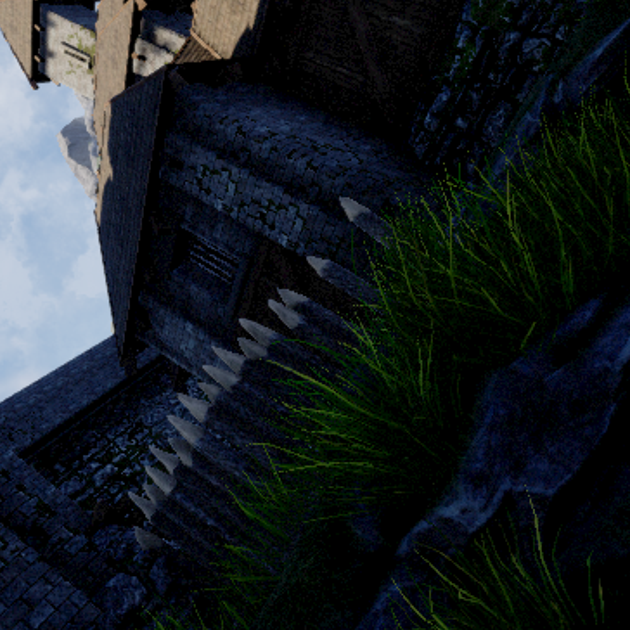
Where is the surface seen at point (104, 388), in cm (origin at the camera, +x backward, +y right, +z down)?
(-2342, -940, 329)

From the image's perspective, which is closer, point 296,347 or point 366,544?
point 366,544

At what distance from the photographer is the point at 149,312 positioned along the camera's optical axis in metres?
12.6

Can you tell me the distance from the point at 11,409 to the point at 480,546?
22.7m

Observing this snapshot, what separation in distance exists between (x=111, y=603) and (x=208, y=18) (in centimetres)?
1331

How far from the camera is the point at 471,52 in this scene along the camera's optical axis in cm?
1018

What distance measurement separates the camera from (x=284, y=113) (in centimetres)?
1141

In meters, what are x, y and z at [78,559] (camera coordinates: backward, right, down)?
(-5.91, -2.72, 2.82)

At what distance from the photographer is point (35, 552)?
221 inches

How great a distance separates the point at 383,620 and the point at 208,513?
408 cm

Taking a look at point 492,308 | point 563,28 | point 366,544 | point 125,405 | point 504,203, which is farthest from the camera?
point 125,405

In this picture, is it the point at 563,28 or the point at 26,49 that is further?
the point at 26,49

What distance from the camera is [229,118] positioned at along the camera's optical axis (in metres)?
10.2

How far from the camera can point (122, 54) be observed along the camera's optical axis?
17401 mm

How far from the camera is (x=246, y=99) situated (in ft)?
37.4

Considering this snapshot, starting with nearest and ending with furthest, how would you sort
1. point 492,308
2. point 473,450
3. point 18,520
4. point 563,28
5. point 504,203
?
point 473,450, point 492,308, point 504,203, point 18,520, point 563,28

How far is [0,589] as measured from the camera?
5200 mm

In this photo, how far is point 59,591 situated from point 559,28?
414 inches

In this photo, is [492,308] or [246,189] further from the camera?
[246,189]

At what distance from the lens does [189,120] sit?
10.4m

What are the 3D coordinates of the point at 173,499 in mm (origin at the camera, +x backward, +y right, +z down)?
(-6181, -1663, 2156)

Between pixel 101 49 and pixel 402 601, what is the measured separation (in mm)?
21621

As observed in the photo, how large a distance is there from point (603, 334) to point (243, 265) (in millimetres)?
8774
